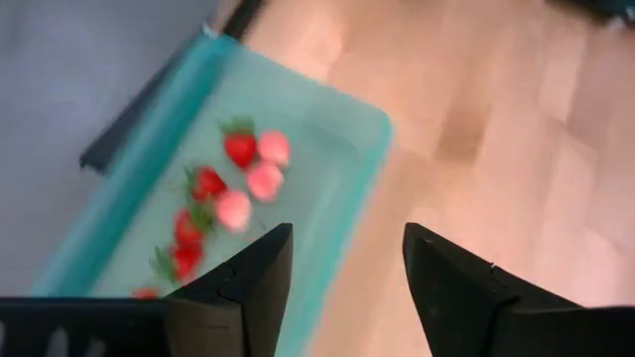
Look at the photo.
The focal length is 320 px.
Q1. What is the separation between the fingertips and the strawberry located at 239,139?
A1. 8.3 in

